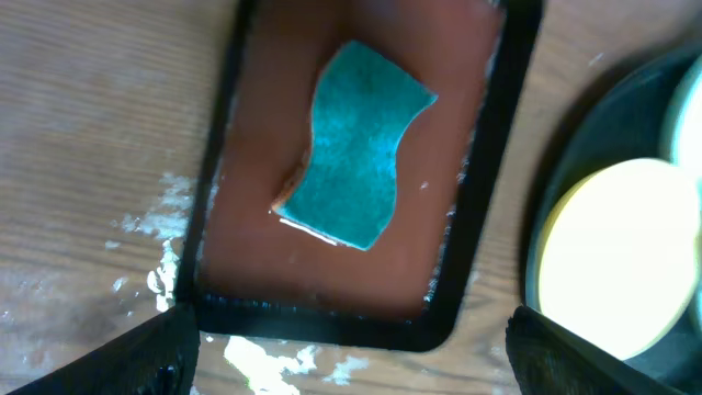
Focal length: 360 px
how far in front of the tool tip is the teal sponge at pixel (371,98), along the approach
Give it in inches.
6

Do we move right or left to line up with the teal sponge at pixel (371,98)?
right

